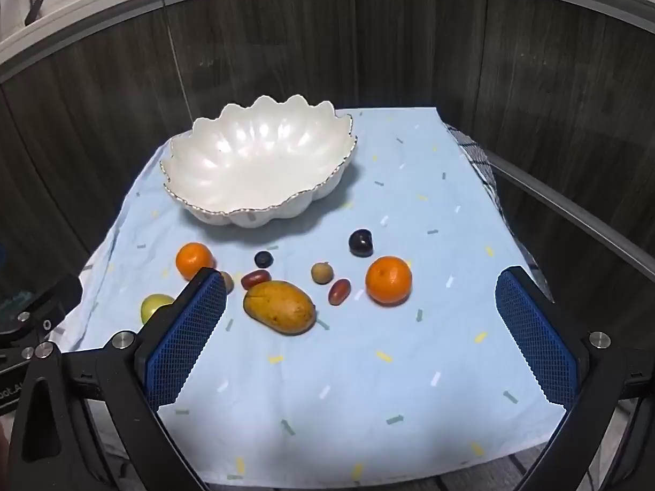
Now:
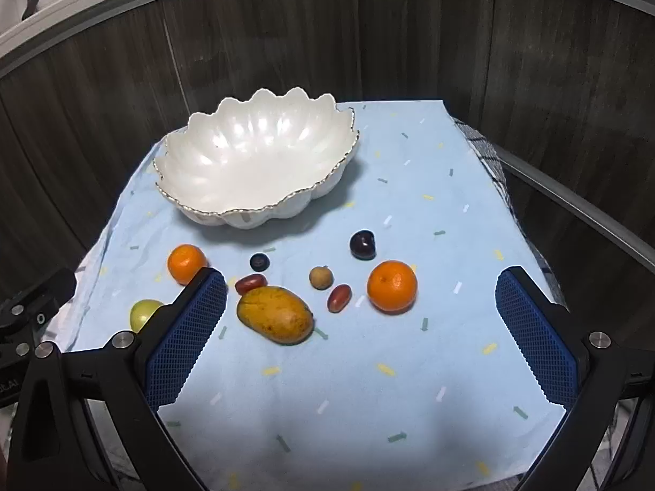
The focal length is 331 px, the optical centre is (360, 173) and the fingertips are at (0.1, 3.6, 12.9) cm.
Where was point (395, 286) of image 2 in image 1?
[392, 280]
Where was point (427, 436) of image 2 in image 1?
[423, 419]
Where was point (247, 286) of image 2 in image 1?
[252, 281]
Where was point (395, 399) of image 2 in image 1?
[393, 384]
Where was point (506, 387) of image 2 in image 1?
[497, 373]
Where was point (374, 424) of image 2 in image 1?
[373, 407]
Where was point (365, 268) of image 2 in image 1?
[364, 263]
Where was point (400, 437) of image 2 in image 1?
[398, 419]
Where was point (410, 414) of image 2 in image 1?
[407, 398]
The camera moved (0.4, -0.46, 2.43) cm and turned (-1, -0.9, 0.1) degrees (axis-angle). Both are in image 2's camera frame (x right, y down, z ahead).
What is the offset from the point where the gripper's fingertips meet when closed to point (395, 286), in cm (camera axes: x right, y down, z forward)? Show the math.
Same point in image 1: (392, 280)
Lens distortion: too large to triangulate
Depth by eye ≈ 27.4 cm
Right of the camera ≈ 3.0 cm
Down from the camera ≈ 9.8 cm
From the fingertips = (right, down, depth) - fingertips = (3.0, 9.8, 27.4) - (0.1, 3.6, 12.9) = (2.9, 6.2, 14.5) cm
Between the fingers? no
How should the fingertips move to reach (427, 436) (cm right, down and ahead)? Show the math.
Same point in image 1: (423, 419)
Lens distortion: too large to triangulate
Depth by eye ≈ 19.0 cm
Right of the camera ≈ 5.1 cm
Down from the camera ≈ 20.2 cm
From the fingertips = (right, down, depth) - fingertips = (5.1, 20.2, 19.0) - (0.1, 3.6, 12.9) = (5.0, 16.6, 6.1) cm
Between the fingers? no
